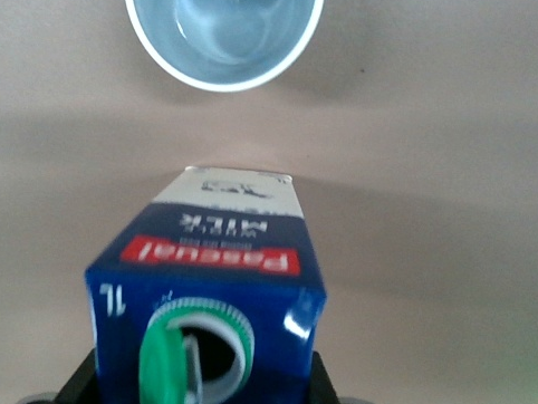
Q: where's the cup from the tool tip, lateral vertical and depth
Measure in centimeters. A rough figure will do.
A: right by 1 centimetre, up by 18 centimetres and forward by 11 centimetres
